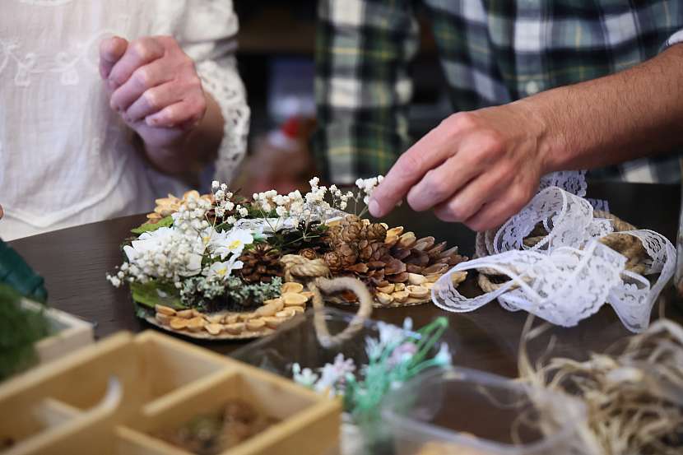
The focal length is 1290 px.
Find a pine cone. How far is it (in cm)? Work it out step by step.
Position in the image: (425, 254)
Opposite edges: (391, 248), (466, 260)
Size in the image = sqrt((466 - 391)^2 + (260 - 248)^2) = 76 px
Physical size ≈ 6.5 cm
Depth = focal length * physical size / size in the image = 1290 * 6.5 / 76 = 110.3 cm
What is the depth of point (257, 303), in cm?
101.2
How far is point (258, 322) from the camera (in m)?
0.983
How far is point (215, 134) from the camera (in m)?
1.499
